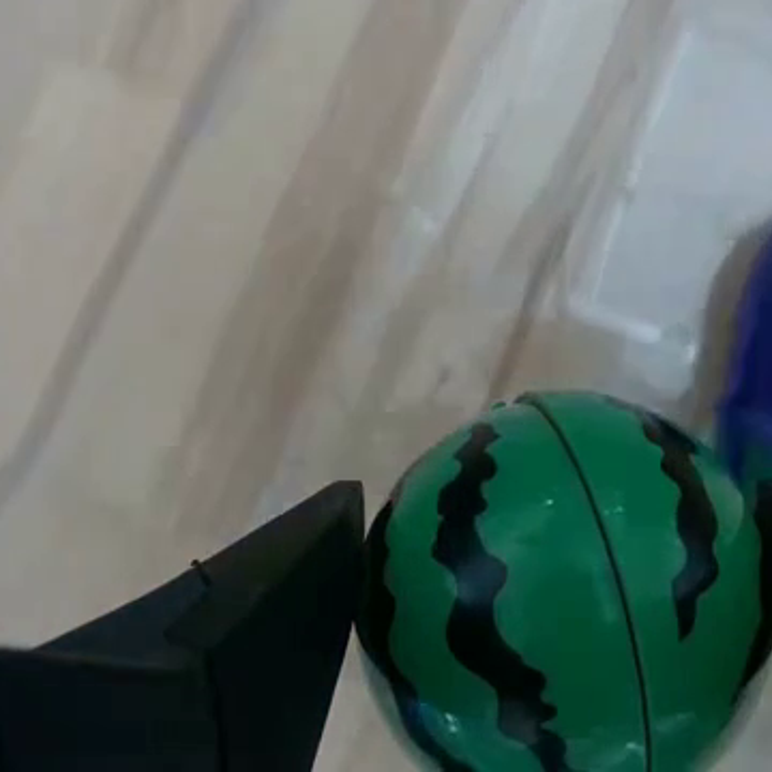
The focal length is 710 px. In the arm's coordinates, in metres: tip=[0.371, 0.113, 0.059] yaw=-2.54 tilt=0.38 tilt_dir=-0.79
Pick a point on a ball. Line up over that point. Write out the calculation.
Ball: at (425, 547)
Where the gripper would land: (551, 506)
Error right in the image ≈ -0.016 m
Error up in the image ≈ -0.001 m
Image right, in the arm's axes = (cos(yaw), sin(yaw)) = (cos(-2.54), sin(-2.54)) = (-0.824, -0.566)
Image up, in the arm's axes = (-sin(yaw), cos(yaw)) = (0.566, -0.824)
Move = error right × image right + error up × image up = -0.016 × (-0.824, -0.566) + (-0.001) × (0.566, -0.824) = (0.013, 0.010) m
Goal = tip + move = (0.371, 0.113) + (0.013, 0.010) = (0.384, 0.123) m
Distance to move = √(0.013² + 0.010²) = 0.016 m
Lined up already (within 0.02 m)? 0.016 < 0.02, so yes
